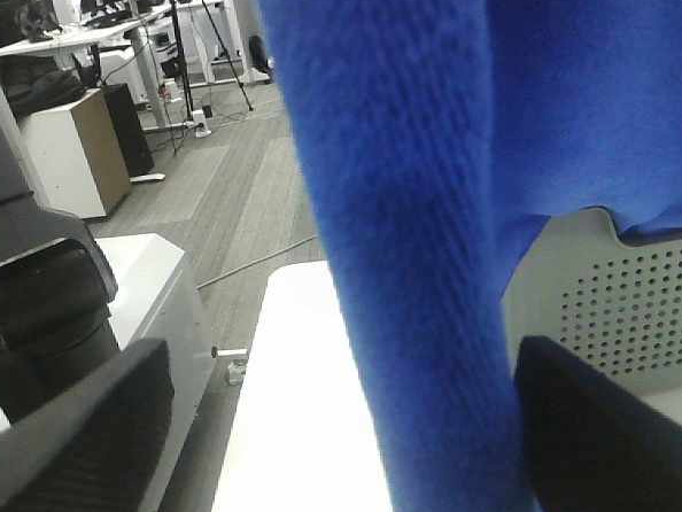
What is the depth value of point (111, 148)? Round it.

8 feet

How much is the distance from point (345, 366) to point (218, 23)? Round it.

12 feet

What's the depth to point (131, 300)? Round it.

4 feet

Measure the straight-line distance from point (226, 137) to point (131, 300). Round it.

7 feet

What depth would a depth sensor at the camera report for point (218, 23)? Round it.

12 feet

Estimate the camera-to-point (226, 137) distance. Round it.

10 feet

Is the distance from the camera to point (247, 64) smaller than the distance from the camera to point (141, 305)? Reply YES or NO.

NO

